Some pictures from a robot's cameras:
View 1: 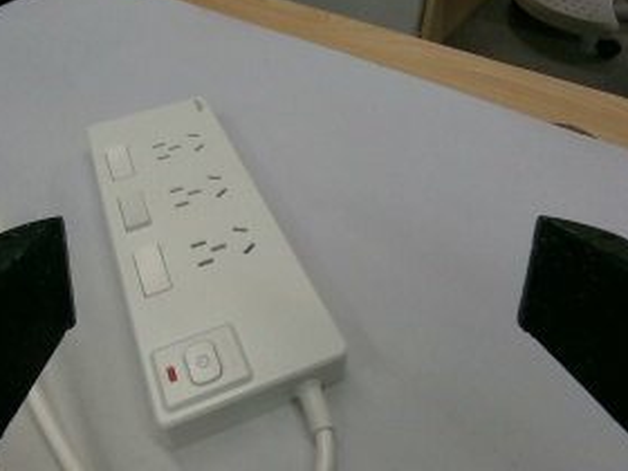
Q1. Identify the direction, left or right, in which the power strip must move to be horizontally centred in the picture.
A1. Right.

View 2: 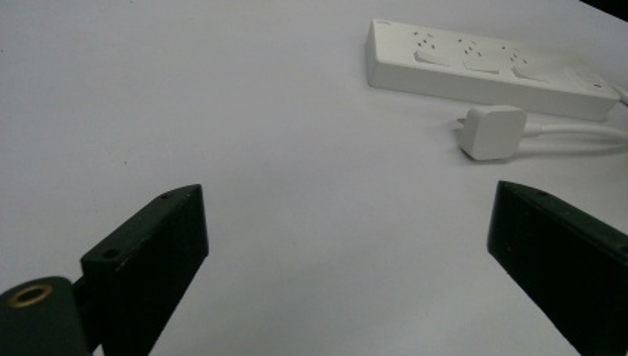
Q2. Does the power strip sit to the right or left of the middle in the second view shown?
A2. Right.

